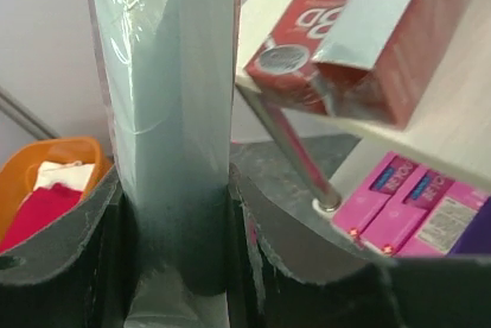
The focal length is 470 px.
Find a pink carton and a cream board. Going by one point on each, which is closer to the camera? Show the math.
Pink carton: at (394, 170), depth ≈ 52.2 cm
Cream board: at (486, 126), depth ≈ 23.6 cm
Depths: 23.6 < 52.2
Answer: cream board
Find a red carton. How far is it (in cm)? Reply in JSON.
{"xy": [281, 69], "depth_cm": 29.3}
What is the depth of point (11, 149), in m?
0.942
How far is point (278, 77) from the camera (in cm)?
29.1
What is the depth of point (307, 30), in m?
0.302
